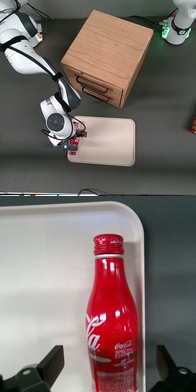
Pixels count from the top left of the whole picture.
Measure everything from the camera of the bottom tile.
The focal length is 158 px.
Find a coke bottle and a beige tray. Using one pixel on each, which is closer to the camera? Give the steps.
Coke bottle: pixel (114, 327), depth ≈ 14.3 cm
Beige tray: pixel (38, 278), depth ≈ 18.4 cm
Compare the depths: 14.3 < 18.4
Closer: coke bottle
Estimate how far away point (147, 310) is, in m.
0.19
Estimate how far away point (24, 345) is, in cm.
19.5
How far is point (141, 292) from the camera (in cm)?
18.0
